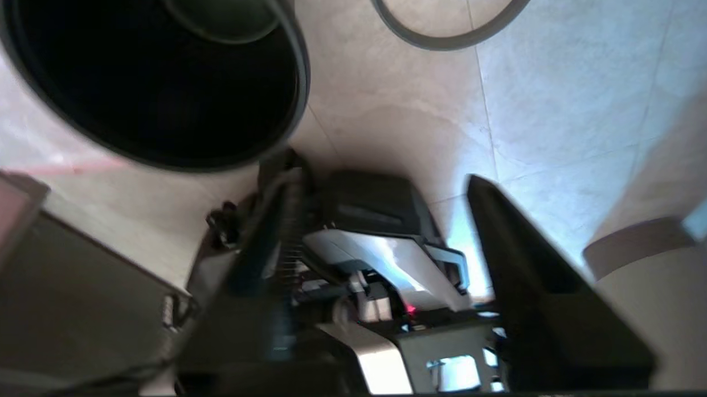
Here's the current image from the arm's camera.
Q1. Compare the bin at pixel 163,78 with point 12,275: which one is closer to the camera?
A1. The bin at pixel 163,78

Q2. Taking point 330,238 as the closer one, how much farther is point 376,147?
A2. 20.3 cm

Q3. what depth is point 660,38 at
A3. 62.1 cm

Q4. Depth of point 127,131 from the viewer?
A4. 40.7 cm

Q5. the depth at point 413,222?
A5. 65.2 cm

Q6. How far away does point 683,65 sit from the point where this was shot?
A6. 66.0 cm

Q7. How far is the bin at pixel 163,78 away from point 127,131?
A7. 10.9 cm

